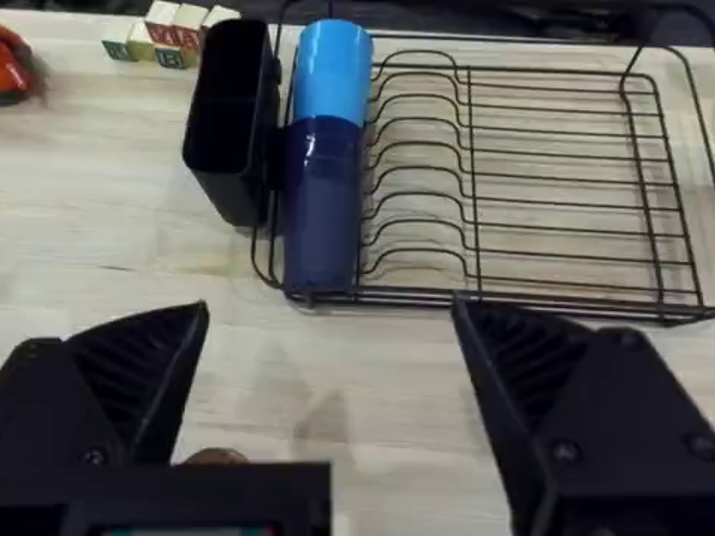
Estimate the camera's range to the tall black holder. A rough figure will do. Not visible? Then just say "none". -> about 448 mm
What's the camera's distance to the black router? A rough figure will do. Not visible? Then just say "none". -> none
